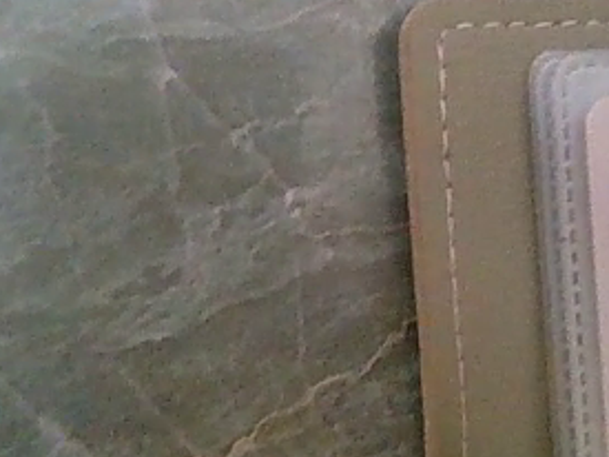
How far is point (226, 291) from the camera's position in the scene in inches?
3.55

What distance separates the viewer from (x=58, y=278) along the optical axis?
0.088 meters

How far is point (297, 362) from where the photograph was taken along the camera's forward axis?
0.092m

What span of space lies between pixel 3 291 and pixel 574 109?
58mm

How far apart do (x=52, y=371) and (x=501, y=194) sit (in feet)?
0.157

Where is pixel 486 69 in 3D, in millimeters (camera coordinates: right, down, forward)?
(19, -17, 90)

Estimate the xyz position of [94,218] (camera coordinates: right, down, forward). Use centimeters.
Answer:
(-2.0, -0.1, 8.8)

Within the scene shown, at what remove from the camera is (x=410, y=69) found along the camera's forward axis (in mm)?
90

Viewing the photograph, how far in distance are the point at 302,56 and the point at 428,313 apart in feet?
0.097

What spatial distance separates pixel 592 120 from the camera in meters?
0.086

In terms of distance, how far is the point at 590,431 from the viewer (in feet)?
0.293

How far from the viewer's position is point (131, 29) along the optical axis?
8.7 centimetres

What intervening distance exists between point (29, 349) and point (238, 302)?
20mm

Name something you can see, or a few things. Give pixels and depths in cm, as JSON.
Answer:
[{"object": "card holder", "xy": [488, 242], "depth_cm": 9.1}]

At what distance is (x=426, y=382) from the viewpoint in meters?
0.092
